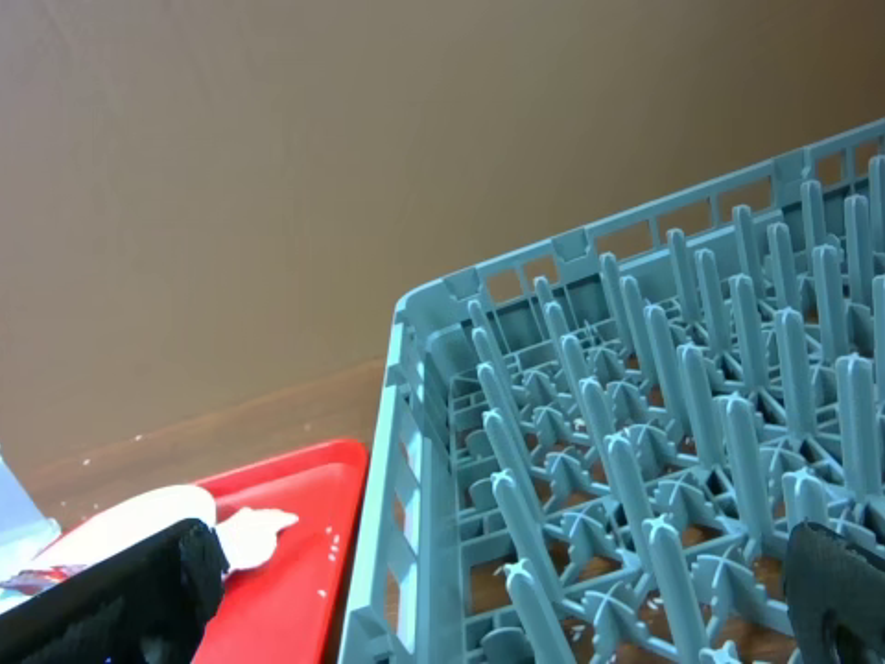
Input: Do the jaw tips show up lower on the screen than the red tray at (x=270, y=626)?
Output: No.
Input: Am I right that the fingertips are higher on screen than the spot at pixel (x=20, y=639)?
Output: Yes.
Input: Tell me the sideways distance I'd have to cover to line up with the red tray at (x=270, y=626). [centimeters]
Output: Left: 14 cm.
